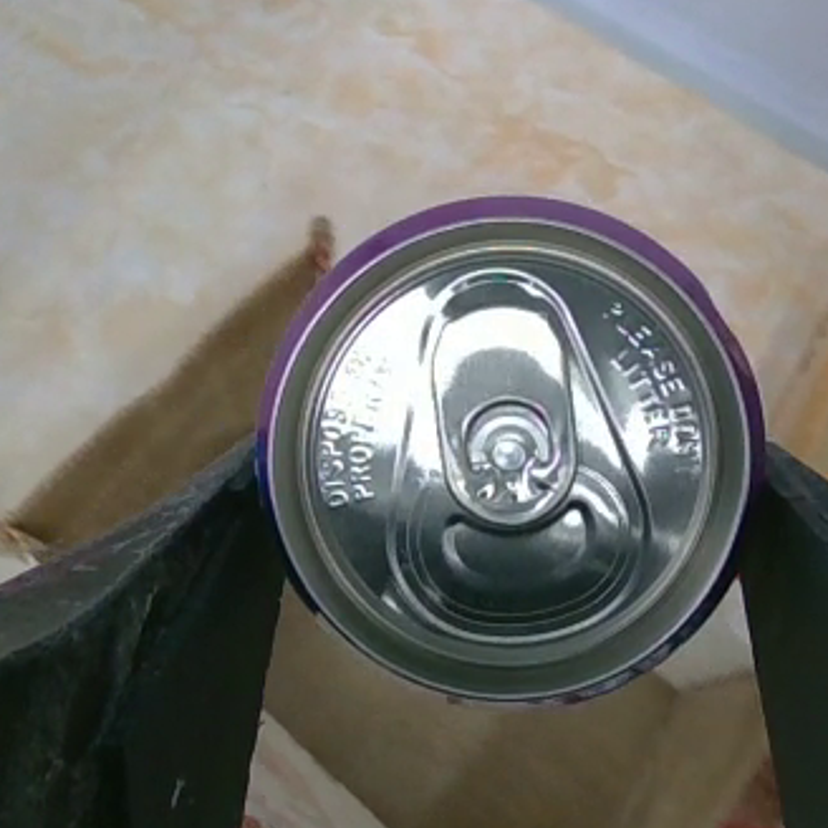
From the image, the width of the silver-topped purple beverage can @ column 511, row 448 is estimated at 6cm.
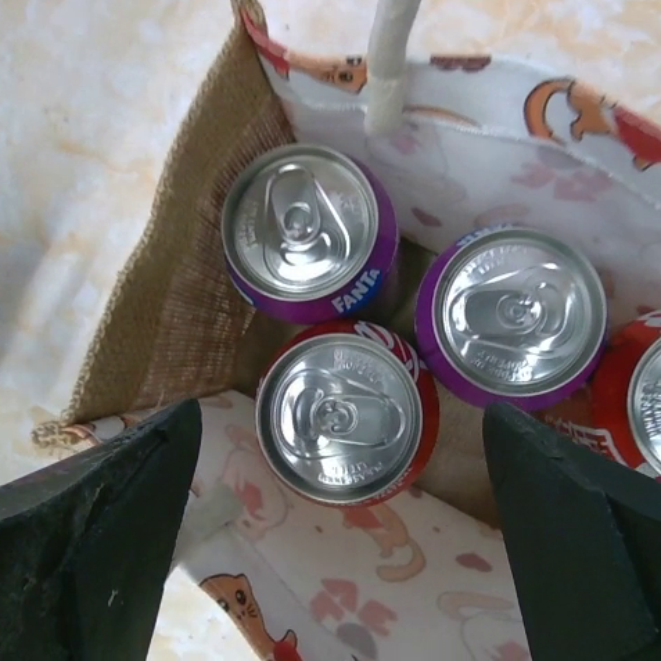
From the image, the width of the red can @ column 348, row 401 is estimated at 6cm.
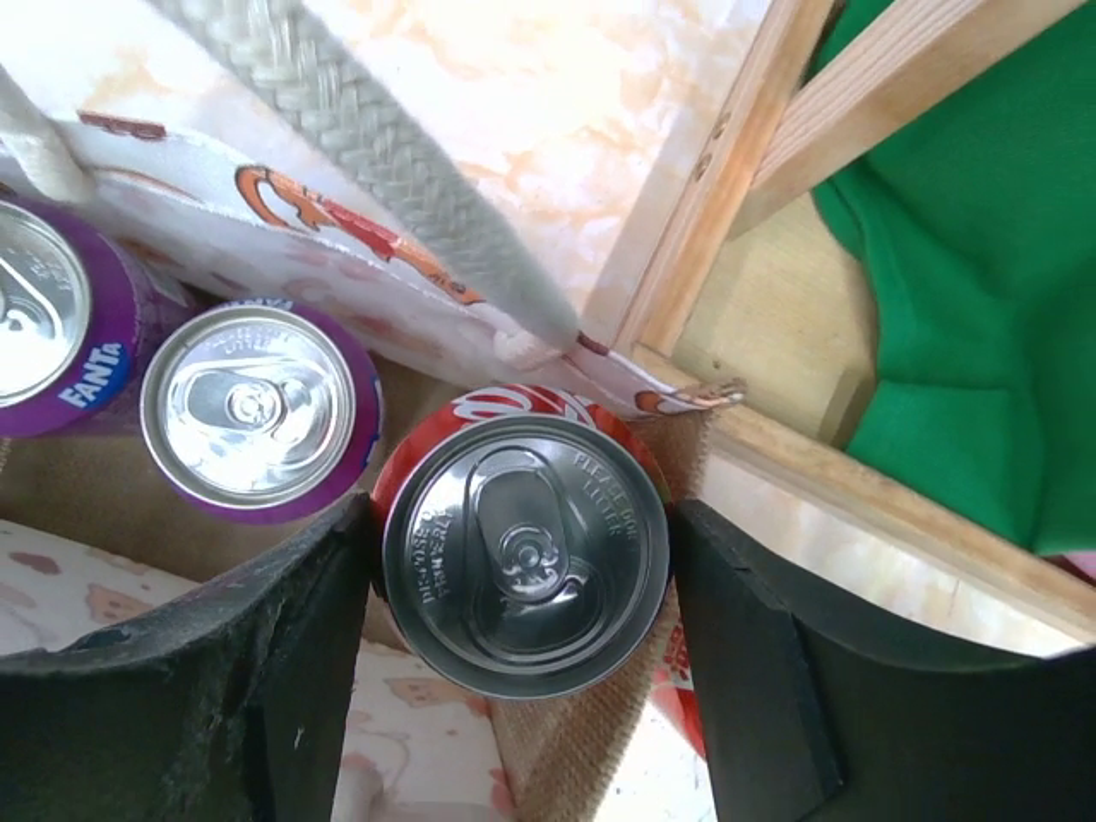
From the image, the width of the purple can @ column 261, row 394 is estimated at 6cm.
